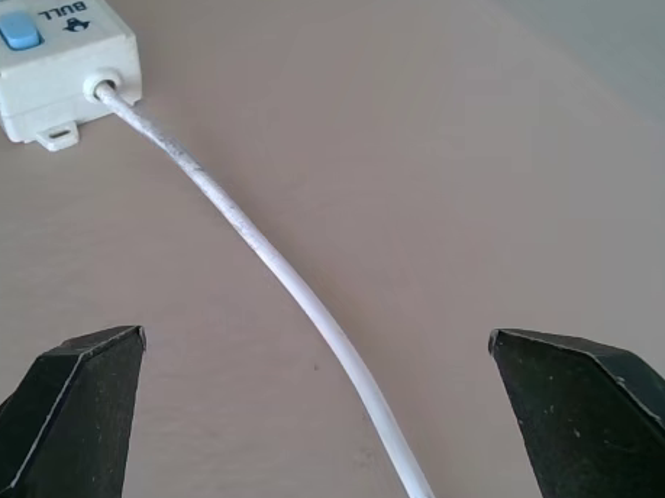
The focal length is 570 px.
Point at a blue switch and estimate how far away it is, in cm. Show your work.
Position in the image: (16, 28)
Edge pixels: (4, 41), (33, 21)
Size in pixels = √((33 - 4)² + (41 - 21)²) = 35 px
Real size ≈ 1.4 cm
Distance = focal length · real size / size in pixels = 570 · 1.4 / 35 = 22.8 cm
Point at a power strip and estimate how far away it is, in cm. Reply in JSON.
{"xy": [36, 49], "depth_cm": 22.6}
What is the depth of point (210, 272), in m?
0.23
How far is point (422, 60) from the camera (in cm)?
33.0
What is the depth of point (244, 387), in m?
0.20
